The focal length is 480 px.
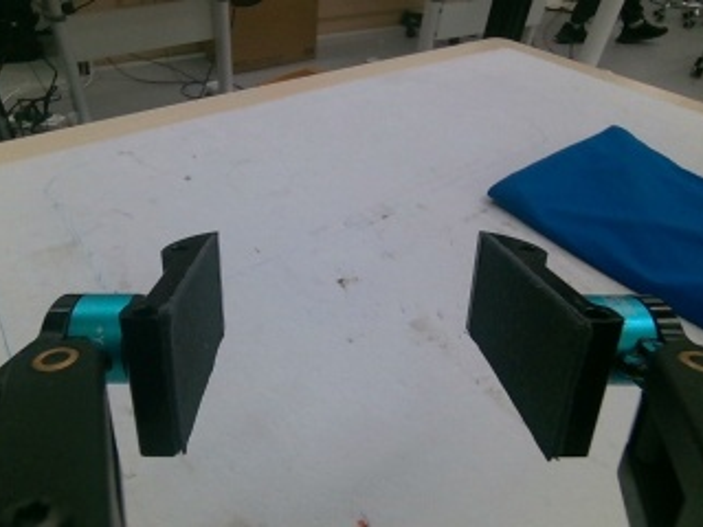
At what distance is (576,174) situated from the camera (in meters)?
0.391

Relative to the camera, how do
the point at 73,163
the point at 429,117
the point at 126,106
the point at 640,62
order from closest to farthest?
the point at 73,163
the point at 429,117
the point at 126,106
the point at 640,62

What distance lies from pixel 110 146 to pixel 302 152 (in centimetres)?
15.9

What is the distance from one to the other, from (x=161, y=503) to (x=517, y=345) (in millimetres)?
155

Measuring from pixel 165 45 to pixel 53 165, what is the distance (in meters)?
1.543

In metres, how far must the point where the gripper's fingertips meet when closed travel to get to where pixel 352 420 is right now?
0.125

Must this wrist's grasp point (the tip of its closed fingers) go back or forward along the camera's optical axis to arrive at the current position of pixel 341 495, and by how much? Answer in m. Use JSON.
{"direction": "forward", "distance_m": 0.078}

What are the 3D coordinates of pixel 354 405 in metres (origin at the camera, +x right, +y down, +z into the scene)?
(0.001, 0.066, 0.223)

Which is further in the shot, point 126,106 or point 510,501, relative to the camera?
point 126,106

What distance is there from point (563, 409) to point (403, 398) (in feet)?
0.505

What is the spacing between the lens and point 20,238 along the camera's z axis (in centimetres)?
28.2

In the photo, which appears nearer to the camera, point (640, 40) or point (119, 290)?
point (119, 290)

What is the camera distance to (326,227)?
32.3 centimetres

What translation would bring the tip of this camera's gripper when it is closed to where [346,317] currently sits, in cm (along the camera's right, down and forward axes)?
(-0.3, 2.8, 15.2)

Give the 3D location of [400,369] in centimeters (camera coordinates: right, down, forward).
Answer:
(2.4, 5.3, 24.1)

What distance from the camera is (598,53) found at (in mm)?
2116

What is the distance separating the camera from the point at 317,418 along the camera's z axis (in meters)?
0.215

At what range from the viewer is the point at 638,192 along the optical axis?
1.268 feet

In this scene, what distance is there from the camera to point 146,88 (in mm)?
2092

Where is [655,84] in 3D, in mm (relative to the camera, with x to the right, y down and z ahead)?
(1588, -942, 2653)

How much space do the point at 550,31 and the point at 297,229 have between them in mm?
2915

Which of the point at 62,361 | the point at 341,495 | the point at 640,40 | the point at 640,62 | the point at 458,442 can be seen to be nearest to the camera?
the point at 62,361

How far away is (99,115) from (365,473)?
2.068m

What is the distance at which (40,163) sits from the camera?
349mm

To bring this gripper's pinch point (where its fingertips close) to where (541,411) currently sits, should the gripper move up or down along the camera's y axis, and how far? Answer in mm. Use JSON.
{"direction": "down", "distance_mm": 24}

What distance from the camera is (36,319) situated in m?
0.236

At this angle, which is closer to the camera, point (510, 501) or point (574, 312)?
point (574, 312)
